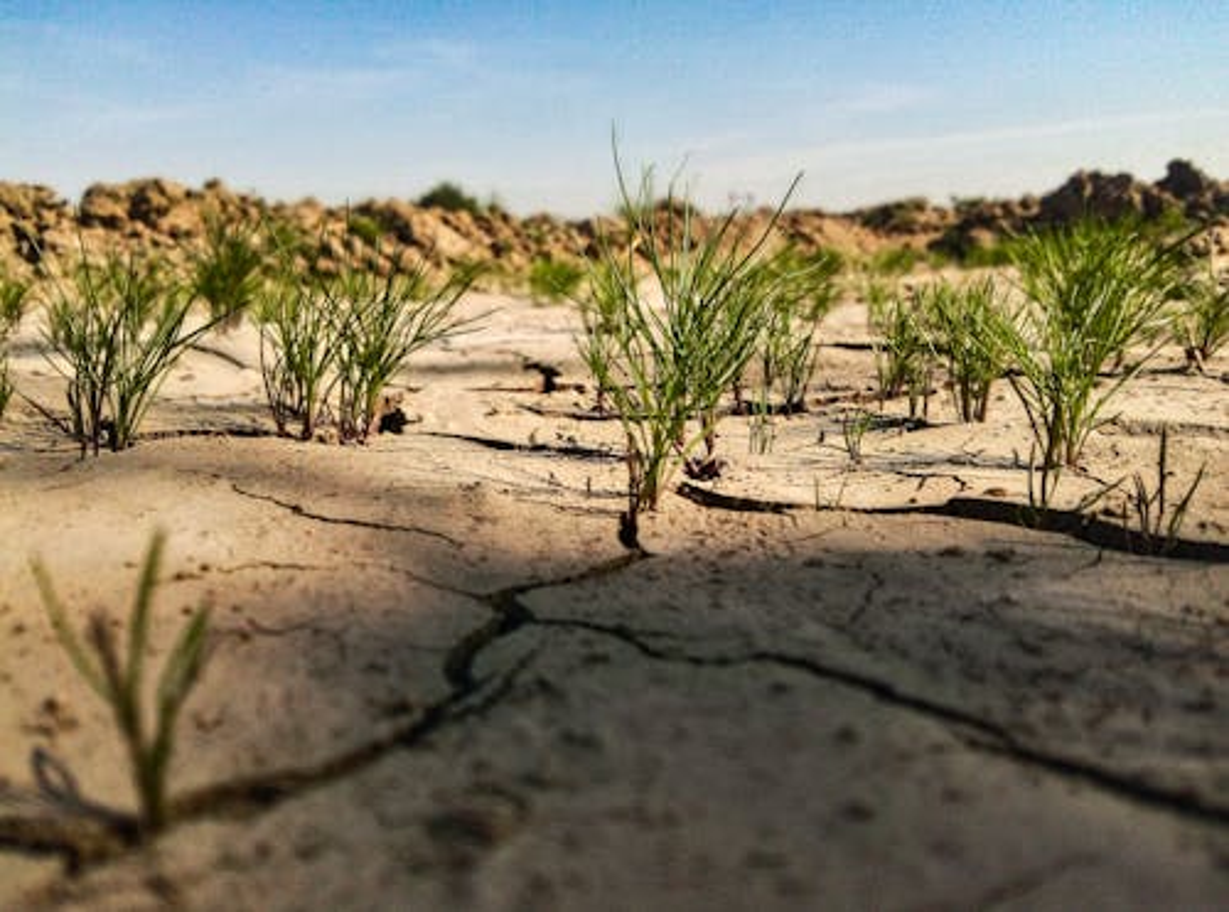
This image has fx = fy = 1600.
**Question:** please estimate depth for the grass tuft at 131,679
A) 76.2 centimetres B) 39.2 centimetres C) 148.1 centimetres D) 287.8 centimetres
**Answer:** B)

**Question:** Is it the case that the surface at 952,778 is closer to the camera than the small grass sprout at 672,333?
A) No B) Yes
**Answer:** B)

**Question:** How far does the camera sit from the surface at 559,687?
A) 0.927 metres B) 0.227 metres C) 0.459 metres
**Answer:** C)

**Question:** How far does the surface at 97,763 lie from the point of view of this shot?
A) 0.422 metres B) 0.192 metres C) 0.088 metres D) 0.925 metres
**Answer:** A)

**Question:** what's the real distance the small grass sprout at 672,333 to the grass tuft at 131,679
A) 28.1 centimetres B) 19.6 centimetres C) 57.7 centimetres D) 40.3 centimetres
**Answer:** A)

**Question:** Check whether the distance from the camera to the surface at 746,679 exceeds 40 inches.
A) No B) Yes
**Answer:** A)

